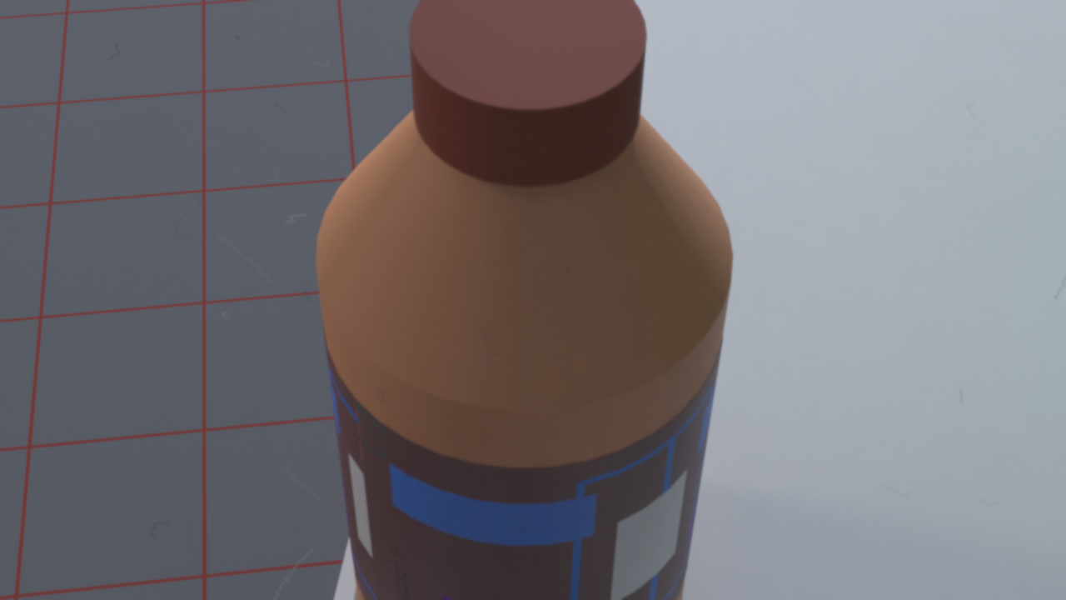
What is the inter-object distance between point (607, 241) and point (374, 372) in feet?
0.12

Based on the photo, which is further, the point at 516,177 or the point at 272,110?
the point at 272,110

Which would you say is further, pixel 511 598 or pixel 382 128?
pixel 382 128

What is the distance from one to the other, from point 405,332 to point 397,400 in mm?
11

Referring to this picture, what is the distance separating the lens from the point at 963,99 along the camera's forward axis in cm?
39.4

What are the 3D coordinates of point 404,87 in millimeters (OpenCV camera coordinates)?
(-31, -52, 396)

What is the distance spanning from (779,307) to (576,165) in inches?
6.00

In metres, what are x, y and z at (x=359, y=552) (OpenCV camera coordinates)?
(-0.029, 0.042, 0.270)

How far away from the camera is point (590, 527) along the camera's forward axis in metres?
0.24

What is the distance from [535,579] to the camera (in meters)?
0.25

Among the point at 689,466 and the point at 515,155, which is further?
the point at 689,466

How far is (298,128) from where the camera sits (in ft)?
1.26

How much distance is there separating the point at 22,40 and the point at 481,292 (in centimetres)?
23.6

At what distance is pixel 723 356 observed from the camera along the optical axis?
0.34 metres

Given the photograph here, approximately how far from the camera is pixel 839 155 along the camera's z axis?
380 millimetres

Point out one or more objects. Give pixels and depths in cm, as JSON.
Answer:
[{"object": "bottle", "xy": [523, 317], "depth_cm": 21.2}]

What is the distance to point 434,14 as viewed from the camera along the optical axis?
0.21 m

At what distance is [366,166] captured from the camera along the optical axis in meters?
0.23
